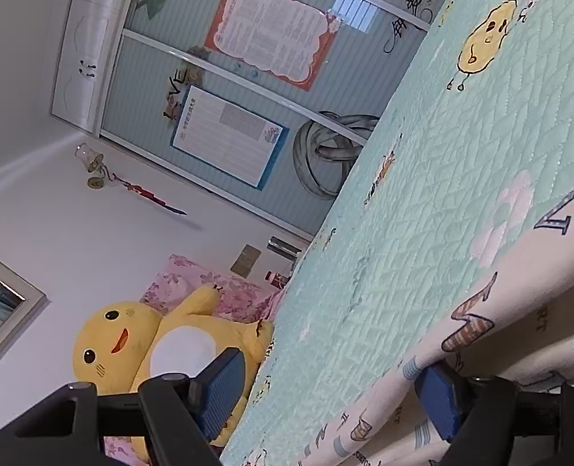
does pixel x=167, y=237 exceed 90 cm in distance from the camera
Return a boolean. True
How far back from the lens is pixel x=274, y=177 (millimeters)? ~2351 mm
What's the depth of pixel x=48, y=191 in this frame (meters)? ~2.038 m
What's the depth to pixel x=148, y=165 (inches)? ~97.5 in
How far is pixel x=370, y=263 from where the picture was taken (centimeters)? ~39.7 cm
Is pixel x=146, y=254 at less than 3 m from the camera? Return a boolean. True
